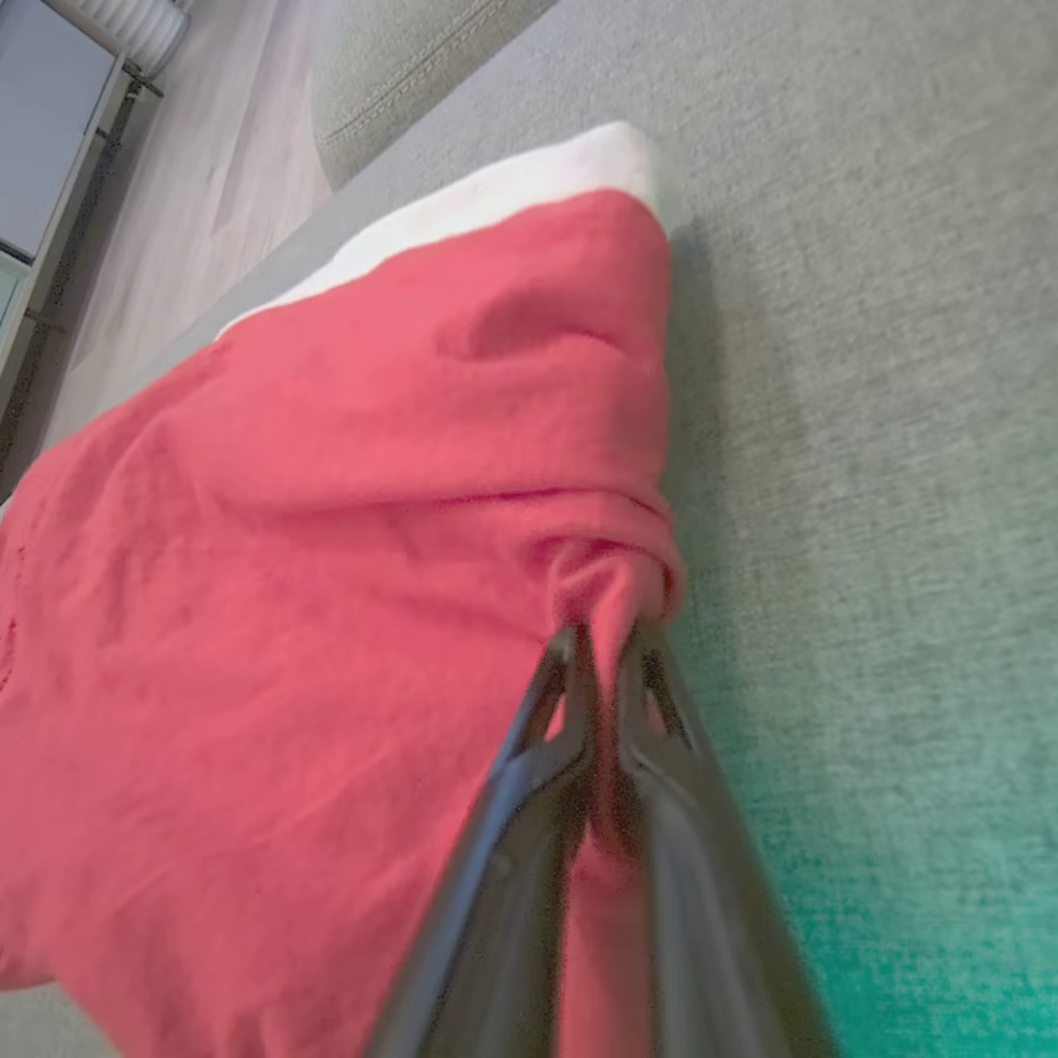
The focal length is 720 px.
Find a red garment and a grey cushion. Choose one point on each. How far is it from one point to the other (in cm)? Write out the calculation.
Red garment: pixel (297, 556), depth ≈ 12.9 cm
Grey cushion: pixel (396, 46), depth ≈ 38.9 cm
Gap in the image plane ≈ 29.6 cm
Depth gap = 38.9 - 12.9 = 26.0 cm
Straight-line distance = sqrt(gap in the image plane^2 + depth gap^2) = sqrt(29.6^2 + 26.0^2) = 39.4 cm
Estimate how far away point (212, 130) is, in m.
1.893
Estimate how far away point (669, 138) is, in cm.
15.7
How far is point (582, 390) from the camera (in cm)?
10.2
